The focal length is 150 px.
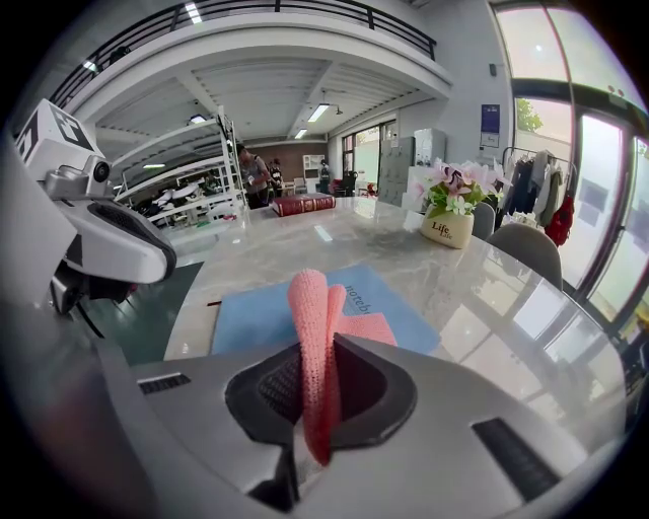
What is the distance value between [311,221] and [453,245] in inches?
14.99

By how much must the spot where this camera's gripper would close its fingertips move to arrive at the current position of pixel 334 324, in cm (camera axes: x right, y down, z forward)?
(1.2, -0.9, -1.1)

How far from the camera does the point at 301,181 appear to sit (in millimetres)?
5287

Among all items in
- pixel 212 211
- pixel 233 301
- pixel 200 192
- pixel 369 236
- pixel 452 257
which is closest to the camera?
pixel 233 301

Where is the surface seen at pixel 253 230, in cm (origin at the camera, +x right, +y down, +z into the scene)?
(-21.6, -8.2, 41.7)

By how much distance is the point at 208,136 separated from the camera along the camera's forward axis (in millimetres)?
1449

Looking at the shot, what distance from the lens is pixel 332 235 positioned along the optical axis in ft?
1.16

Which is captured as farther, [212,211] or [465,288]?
[212,211]

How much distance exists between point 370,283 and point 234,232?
41.3 cm

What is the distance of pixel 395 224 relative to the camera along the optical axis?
0.41 metres

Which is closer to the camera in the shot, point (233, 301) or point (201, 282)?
point (233, 301)

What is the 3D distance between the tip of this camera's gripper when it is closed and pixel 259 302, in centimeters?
10.1

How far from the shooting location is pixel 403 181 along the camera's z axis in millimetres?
2692

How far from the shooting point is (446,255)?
262 mm

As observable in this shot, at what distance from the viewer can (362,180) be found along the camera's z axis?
441.1 cm

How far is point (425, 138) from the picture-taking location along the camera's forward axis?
2.00 metres

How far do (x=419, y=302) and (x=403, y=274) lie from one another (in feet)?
0.20

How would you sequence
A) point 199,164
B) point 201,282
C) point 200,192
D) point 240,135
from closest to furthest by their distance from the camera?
point 201,282
point 199,164
point 200,192
point 240,135

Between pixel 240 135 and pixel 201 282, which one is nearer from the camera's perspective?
pixel 201 282

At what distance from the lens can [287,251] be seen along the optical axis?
29.5cm

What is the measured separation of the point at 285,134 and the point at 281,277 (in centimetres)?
662.0

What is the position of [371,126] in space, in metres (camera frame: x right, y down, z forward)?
(1.338, -3.977, 3.646)

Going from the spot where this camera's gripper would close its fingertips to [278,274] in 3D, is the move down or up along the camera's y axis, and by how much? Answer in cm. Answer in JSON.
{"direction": "up", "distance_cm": 2.8}

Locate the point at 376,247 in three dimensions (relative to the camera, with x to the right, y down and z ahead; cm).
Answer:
(9.9, -2.1, 29.6)

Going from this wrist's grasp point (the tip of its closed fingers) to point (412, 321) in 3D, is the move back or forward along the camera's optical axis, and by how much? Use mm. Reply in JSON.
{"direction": "forward", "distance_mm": 34}

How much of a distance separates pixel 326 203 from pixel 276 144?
19.823 ft

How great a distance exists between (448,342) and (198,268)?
93.70 inches
